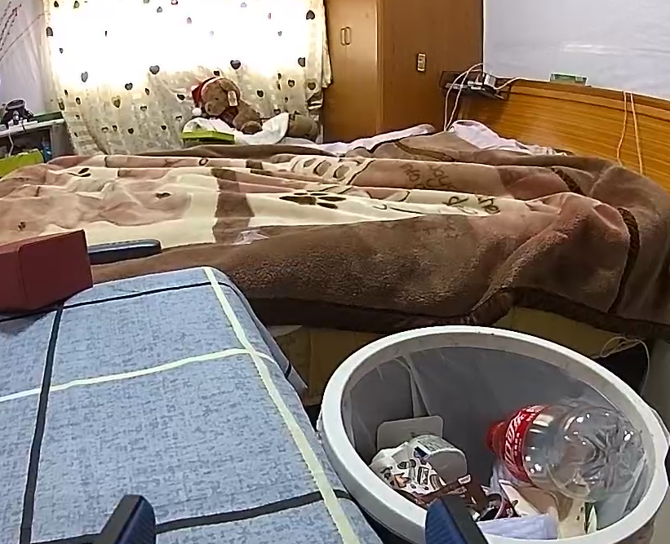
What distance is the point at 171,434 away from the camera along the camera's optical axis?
27.7 cm

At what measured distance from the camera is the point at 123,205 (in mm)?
1019

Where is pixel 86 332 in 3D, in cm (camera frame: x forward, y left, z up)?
(39.8, 21.5, -4.6)

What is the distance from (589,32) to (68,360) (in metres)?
1.961

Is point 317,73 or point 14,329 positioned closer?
point 14,329

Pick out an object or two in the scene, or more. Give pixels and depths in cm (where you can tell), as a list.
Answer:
- white round trash bin (492, 345): 40.6 cm
- crushed clear plastic bottle (574, 447)
- brown blanket (337, 218)
- dark red box (29, 272): 41.6 cm

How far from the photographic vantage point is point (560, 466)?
300 millimetres

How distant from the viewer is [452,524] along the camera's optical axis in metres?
0.095

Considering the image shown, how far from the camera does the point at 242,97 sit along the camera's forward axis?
267.8cm

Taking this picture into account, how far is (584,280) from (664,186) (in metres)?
0.678

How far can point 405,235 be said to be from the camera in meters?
0.816

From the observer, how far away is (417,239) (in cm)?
81.6

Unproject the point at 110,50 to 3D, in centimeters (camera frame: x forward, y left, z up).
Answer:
(233.7, 114.6, 125.5)

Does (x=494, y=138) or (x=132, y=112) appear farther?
(x=132, y=112)

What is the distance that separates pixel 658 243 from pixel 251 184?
0.942 m

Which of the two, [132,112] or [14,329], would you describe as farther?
[132,112]

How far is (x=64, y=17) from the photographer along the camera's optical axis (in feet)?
7.094

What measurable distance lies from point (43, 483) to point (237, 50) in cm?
275.9
